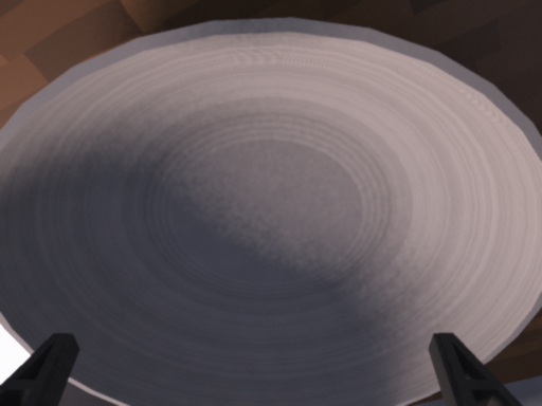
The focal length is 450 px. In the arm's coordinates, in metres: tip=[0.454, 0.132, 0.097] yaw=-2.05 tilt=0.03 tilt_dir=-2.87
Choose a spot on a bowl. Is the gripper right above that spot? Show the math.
Bowl: pixel (268, 217)
Going straight down, the gripper lands at: (255, 201)
Offset right in the image: about 0.005 m
Offset up in the image: about -0.010 m
Image right, in the arm's axes = (cos(yaw), sin(yaw)) = (cos(-2.05), sin(-2.05)) = (-0.461, -0.887)
Image up, in the arm's axes = (-sin(yaw), cos(yaw)) = (0.887, -0.461)
Move = offset right * image right + offset up * image up = 0.005 * (-0.461, -0.887) + (-0.010) * (0.887, -0.461) = (-0.011, 0.000) m
Target = tip + move = (0.454, 0.132) + (-0.011, 0.000) = (0.443, 0.132) m
Distance to move = sqrt((-0.011)^2 + 0.000^2) = 0.011 m
Lined up (within 0.02 m)? 0.011 < 0.02, so yes
